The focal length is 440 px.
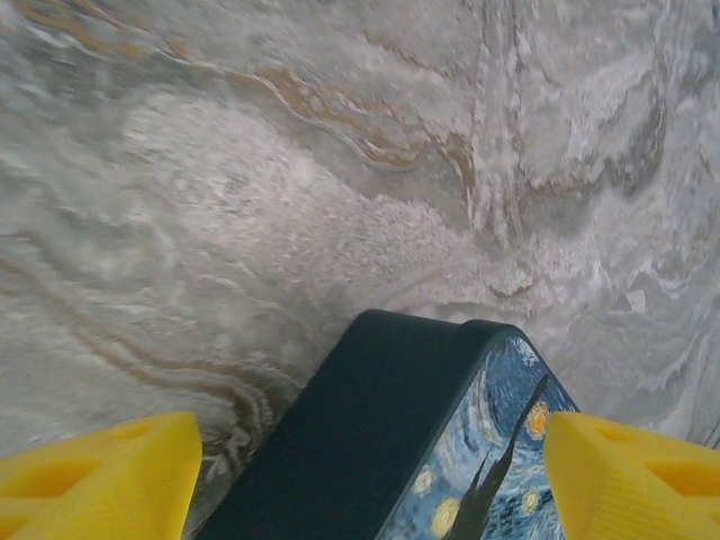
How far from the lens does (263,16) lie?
16.8cm

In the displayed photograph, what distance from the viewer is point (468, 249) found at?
23.6cm

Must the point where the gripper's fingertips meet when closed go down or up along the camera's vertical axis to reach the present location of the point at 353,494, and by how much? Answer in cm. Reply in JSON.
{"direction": "down", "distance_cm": 2.9}

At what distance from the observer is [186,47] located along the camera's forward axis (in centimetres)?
15.2

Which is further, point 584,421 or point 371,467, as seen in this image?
point 371,467

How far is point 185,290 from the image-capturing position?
155 millimetres

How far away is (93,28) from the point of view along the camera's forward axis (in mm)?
136

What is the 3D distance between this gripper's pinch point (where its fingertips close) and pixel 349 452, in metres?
0.05

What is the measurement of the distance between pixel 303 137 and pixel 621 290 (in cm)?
28.1

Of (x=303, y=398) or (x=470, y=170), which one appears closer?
(x=303, y=398)

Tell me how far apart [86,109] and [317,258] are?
0.309 ft

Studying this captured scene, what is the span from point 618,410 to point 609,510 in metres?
0.32

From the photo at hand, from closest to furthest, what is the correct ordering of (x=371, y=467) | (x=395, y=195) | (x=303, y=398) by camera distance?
(x=371, y=467)
(x=303, y=398)
(x=395, y=195)

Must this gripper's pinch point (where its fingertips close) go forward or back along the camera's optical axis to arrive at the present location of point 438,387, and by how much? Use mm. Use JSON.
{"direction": "forward", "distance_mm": 41}

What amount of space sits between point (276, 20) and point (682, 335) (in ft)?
1.43

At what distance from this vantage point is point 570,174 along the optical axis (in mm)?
291

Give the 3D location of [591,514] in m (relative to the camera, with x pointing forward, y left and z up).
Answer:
(0.075, -0.039, -0.042)

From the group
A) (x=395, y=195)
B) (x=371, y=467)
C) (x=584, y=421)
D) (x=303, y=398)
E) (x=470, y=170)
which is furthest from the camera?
(x=470, y=170)

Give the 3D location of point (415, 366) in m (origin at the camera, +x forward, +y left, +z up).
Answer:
(0.147, -0.017, -0.032)

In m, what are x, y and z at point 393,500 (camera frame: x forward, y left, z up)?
(0.116, -0.007, -0.060)

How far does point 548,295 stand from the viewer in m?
0.28

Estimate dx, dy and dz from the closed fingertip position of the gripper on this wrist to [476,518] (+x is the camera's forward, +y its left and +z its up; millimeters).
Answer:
(41, -33, -40)

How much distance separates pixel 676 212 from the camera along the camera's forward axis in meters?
0.39

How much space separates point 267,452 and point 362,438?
49 mm

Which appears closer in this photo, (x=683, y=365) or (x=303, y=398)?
(x=303, y=398)

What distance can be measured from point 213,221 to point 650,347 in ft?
1.22

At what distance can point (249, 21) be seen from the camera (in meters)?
0.17
